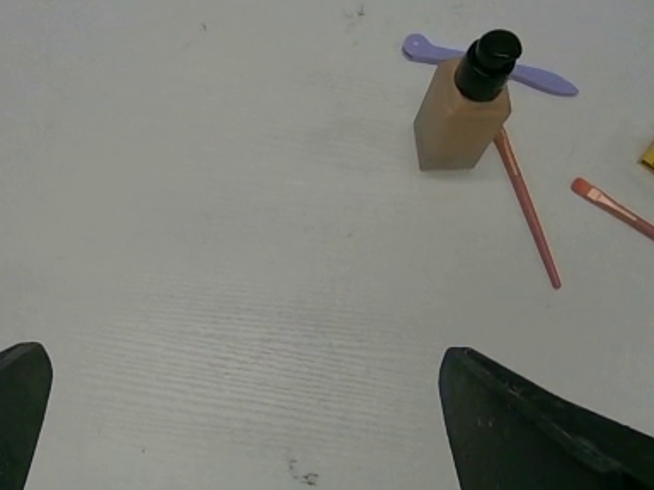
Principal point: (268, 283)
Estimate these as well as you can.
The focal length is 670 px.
Operator: What is the position of the tan bottle relative to the gripper's fingertip point, as x, y, z in cm with camera axes x right, y up, z forward?
Robot: [9.8, 9.7, 16.3]
